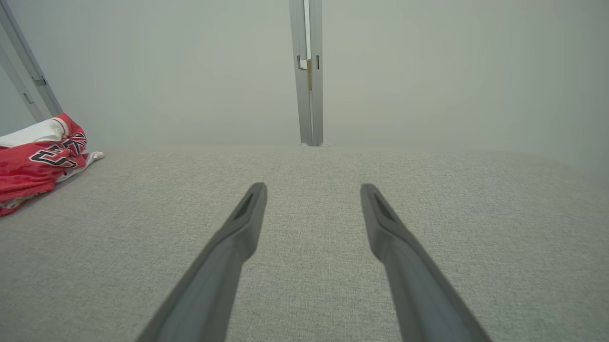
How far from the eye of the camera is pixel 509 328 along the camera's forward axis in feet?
0.54

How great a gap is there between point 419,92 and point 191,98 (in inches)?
27.21

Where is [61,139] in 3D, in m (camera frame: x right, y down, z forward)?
(-0.411, -0.051, 0.380)

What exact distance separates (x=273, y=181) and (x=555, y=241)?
0.33m

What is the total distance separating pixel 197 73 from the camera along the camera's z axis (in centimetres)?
71.6

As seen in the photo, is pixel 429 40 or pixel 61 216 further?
pixel 429 40

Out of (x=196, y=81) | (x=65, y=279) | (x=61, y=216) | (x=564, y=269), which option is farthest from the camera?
(x=196, y=81)

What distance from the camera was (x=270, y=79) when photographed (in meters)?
0.69

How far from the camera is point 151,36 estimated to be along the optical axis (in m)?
0.68

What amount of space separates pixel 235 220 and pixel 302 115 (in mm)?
671

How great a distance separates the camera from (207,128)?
0.81 m

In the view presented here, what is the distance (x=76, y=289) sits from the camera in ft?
0.70

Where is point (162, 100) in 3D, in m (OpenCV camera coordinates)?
(-0.476, -0.235, 0.783)

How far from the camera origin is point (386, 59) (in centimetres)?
60.9

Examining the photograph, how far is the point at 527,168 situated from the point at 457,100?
0.34m

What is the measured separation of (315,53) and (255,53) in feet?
0.56

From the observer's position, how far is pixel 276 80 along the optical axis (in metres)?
0.69

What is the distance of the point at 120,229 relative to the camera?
10.81 inches

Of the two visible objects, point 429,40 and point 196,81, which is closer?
point 429,40

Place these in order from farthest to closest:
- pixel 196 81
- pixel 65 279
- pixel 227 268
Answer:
1. pixel 196 81
2. pixel 65 279
3. pixel 227 268

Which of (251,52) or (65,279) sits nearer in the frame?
(65,279)

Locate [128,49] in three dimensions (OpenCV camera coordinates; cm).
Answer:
(-55.0, -37.7, 71.3)

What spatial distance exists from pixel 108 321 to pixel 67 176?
340 mm
